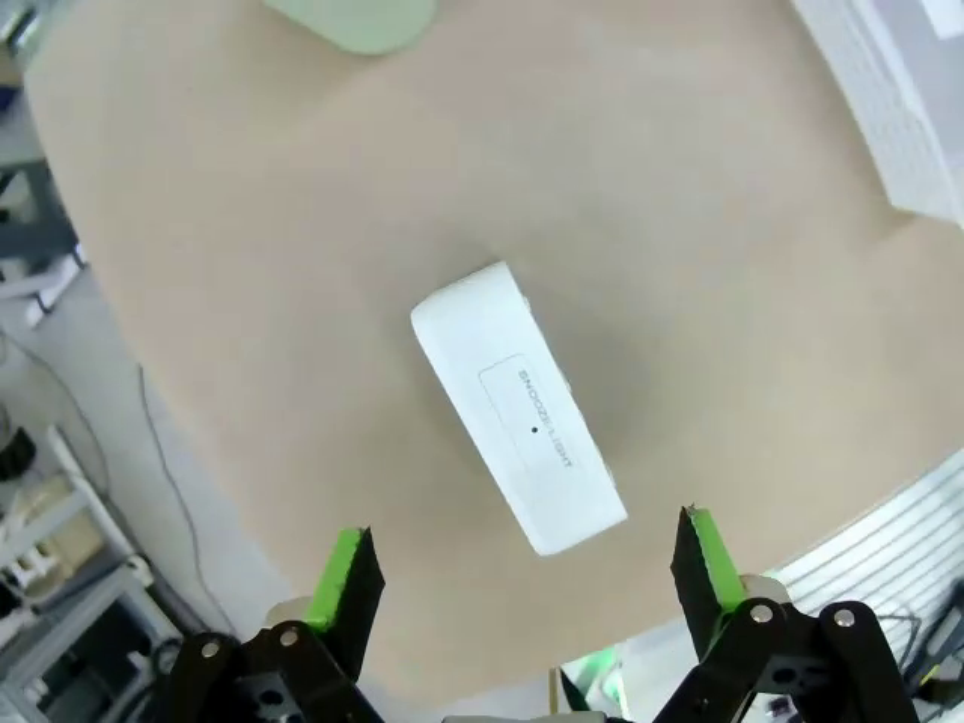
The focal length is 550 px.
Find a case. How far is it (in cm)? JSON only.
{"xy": [520, 404], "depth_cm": 23.1}
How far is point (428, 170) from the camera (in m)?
0.278
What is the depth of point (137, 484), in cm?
137.6
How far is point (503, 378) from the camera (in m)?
0.228
